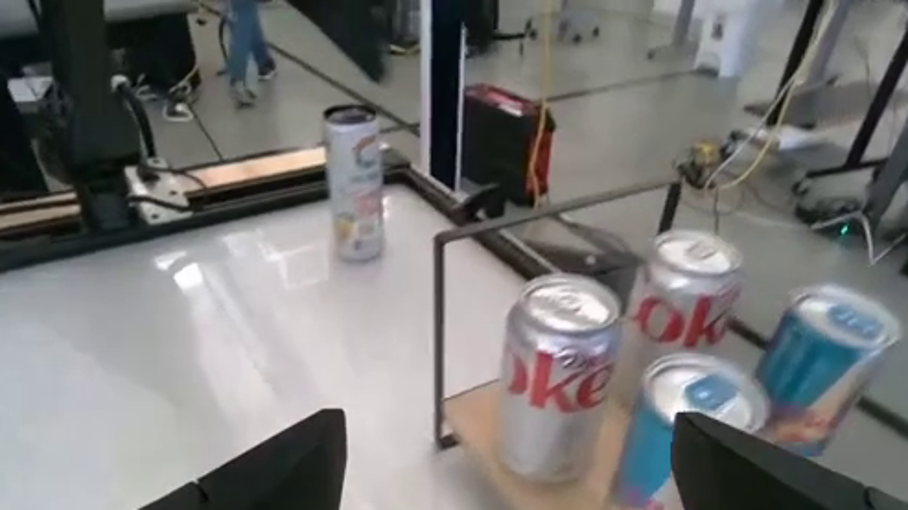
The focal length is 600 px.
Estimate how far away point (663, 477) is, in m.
0.271
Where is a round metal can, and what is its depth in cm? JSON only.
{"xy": [349, 120], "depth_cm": 60.5}
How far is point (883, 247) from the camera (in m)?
2.920
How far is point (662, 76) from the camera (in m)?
4.698
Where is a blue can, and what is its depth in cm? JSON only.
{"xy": [837, 334], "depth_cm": 30.3}
